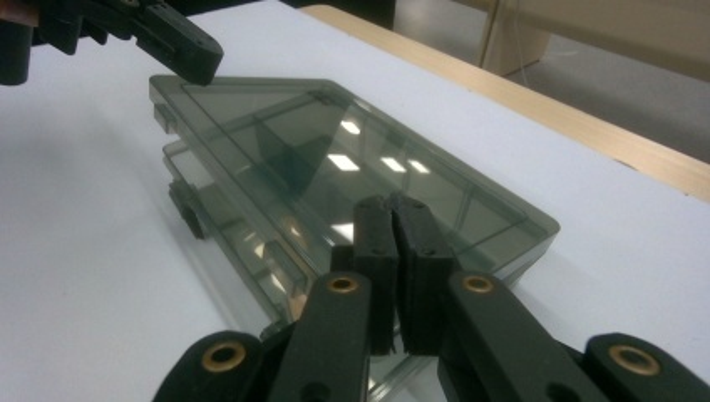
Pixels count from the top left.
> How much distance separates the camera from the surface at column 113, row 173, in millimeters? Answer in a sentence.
The surface at column 113, row 173 has a depth from the camera of 272 mm.
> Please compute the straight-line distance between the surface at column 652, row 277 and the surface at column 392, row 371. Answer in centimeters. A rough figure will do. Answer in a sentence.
The surface at column 652, row 277 and the surface at column 392, row 371 are 19 cm apart.
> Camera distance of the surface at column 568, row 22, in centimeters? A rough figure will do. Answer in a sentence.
Relative to the camera, the surface at column 568, row 22 sits at a depth of 135 cm.
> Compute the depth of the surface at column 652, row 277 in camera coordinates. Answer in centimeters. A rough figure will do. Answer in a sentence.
The distance from the camera to the surface at column 652, row 277 is 22 cm.
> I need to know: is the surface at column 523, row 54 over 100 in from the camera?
No
